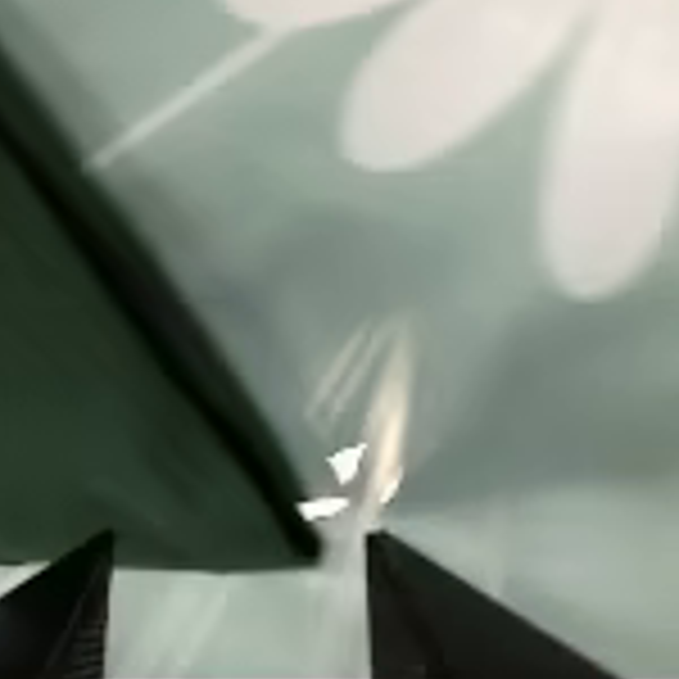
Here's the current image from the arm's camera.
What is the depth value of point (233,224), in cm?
around 15 cm
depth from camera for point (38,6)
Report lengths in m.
around 0.14 m
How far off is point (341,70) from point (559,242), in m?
around 0.04 m
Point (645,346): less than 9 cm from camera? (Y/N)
N
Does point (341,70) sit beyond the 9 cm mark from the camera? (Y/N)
Y
